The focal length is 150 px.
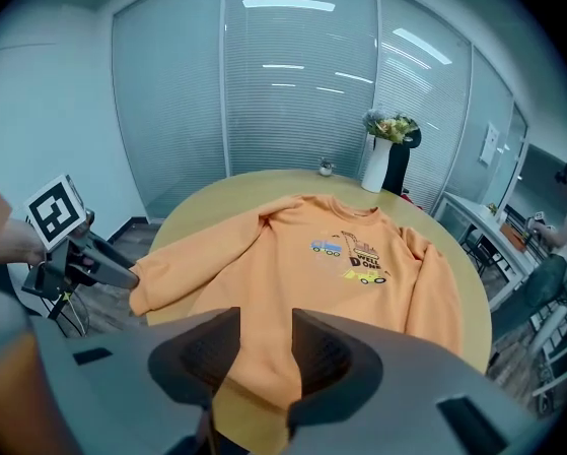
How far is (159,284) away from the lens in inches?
6.71

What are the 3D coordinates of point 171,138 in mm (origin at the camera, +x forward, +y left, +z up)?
(956, 883, 741)

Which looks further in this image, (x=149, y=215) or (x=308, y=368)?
(x=149, y=215)

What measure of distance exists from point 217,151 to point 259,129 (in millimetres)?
366

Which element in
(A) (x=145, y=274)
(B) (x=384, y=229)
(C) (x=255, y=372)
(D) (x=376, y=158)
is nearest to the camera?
(C) (x=255, y=372)

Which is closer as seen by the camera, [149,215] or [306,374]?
[306,374]

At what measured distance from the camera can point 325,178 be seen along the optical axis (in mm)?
741

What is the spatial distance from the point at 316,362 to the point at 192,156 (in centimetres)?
142.0

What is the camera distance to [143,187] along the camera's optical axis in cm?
117.1

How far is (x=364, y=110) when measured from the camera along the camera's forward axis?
0.933 metres

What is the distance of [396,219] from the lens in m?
0.466

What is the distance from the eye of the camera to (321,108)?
3.086ft

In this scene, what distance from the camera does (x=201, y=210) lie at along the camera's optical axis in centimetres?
38.6

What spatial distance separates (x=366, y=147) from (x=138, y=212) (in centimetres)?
240.8

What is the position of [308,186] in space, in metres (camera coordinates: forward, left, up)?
(0.612, -0.104, 0.166)

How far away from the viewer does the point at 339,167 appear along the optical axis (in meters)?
1.204

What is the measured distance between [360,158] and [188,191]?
153.4cm

